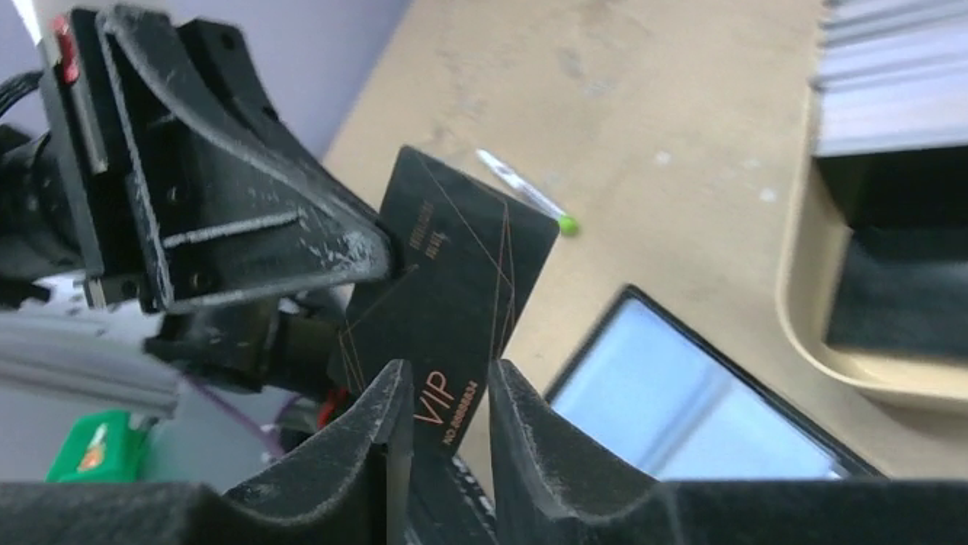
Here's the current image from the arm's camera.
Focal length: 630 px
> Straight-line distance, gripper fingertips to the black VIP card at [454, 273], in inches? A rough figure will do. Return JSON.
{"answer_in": 2}
